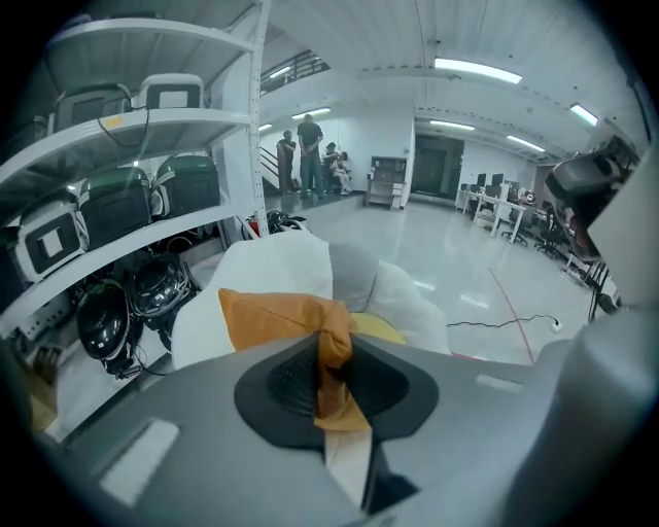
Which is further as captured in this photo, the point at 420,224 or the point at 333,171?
the point at 333,171

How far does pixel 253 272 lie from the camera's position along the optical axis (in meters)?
0.42

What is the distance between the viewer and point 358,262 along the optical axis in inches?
27.01

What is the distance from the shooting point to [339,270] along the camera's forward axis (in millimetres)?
653

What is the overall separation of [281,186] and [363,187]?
86.74 inches

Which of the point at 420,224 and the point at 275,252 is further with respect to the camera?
the point at 420,224

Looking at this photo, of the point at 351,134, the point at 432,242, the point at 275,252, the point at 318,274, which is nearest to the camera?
the point at 275,252

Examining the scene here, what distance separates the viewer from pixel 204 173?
0.52 meters

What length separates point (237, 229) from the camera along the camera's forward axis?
107.5 centimetres

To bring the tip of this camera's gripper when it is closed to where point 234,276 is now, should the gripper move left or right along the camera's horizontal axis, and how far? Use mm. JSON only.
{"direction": "left", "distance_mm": 266}

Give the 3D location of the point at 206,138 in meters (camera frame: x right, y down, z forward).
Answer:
(-0.750, -0.722, 0.638)

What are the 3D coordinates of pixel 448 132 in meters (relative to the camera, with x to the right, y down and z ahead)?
(3.518, -3.818, 3.231)

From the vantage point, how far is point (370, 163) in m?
3.63

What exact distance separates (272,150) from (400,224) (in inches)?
174.21

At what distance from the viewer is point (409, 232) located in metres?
2.48

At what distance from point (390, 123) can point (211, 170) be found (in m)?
4.27

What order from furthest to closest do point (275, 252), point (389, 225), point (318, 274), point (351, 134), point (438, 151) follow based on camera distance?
1. point (438, 151)
2. point (351, 134)
3. point (389, 225)
4. point (318, 274)
5. point (275, 252)

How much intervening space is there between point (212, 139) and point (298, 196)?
2938mm

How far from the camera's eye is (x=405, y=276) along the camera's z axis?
2.237 ft

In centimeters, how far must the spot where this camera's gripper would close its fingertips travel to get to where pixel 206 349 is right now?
28.6

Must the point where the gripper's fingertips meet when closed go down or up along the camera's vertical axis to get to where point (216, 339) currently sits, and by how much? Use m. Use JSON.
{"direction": "down", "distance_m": 0.106}

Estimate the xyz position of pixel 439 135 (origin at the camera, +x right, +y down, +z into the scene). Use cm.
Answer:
(343.2, -394.6, 358.7)

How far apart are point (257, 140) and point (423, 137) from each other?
226.18 inches

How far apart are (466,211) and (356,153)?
12.759ft

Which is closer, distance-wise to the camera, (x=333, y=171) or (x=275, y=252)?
(x=275, y=252)

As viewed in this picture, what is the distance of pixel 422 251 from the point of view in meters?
1.94

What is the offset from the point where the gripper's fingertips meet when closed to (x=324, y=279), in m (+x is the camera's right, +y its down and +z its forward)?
(-0.034, 0.028, 0.494)
